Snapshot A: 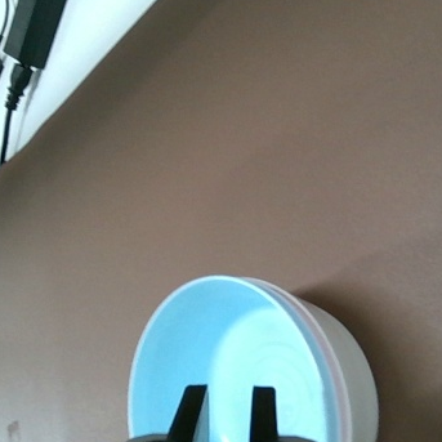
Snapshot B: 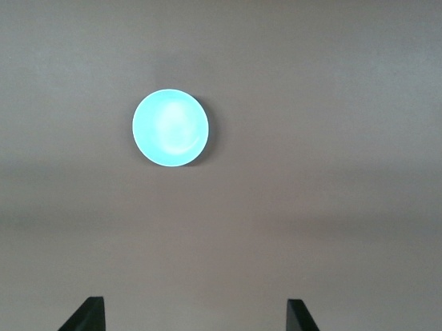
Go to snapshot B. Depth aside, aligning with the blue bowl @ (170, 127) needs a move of 67 mm to the left and 128 mm up.
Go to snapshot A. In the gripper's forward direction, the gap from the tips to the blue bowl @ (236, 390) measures 96 mm.
